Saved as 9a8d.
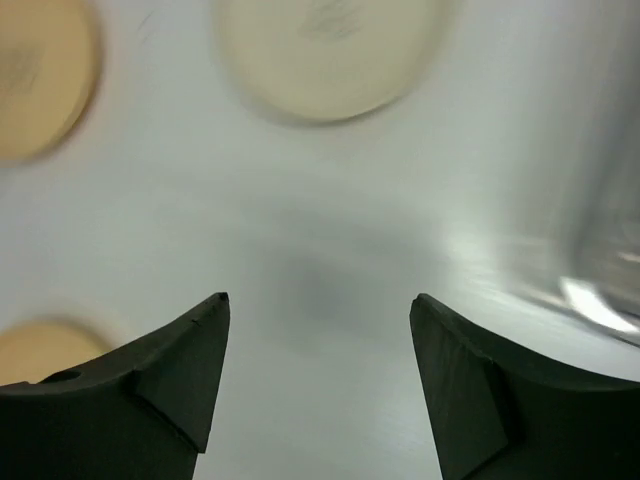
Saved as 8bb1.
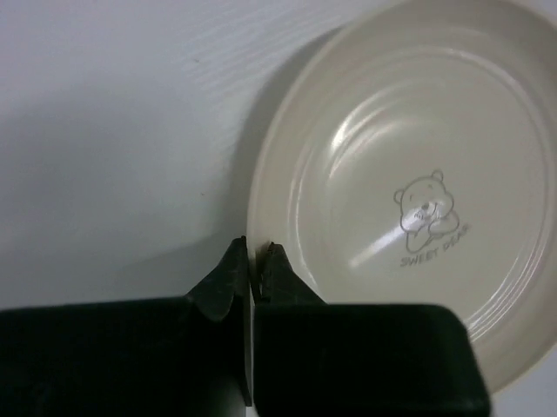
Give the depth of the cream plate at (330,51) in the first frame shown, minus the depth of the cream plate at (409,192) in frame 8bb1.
0.178m.
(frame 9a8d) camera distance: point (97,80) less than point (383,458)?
No.
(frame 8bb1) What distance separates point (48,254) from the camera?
0.132m.
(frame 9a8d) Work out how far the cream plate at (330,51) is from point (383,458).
0.337m.
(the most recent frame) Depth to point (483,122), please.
0.155m.
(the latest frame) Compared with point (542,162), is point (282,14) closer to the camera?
Yes.
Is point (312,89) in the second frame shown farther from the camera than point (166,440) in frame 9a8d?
Yes.
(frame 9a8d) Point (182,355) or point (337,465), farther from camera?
Point (337,465).
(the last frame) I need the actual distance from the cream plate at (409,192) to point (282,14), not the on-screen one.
0.092m.
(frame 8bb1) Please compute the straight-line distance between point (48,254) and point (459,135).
0.180m.
